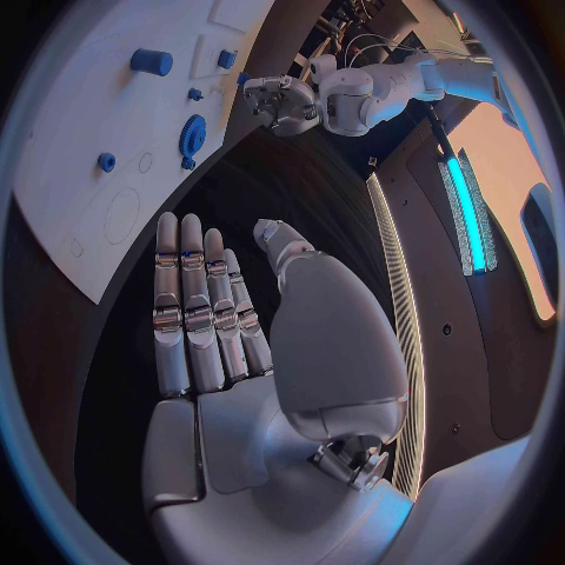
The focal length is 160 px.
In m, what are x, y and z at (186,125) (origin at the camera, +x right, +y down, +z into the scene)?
(-0.142, -0.194, 0.173)

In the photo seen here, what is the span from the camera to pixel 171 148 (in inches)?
6.82

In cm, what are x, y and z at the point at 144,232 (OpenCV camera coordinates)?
(-24.2, -7.1, 21.9)

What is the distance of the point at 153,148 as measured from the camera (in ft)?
0.456

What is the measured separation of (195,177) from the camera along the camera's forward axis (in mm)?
335

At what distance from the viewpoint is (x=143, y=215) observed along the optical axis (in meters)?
0.184

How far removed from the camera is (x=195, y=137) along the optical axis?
0.195m

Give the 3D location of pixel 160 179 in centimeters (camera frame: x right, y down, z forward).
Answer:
(-18.5, -12.9, 18.8)

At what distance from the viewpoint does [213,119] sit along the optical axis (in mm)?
237

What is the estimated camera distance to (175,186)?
0.241 metres

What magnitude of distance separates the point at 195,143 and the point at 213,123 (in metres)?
0.086

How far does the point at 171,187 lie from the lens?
228 mm

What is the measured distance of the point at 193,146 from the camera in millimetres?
203
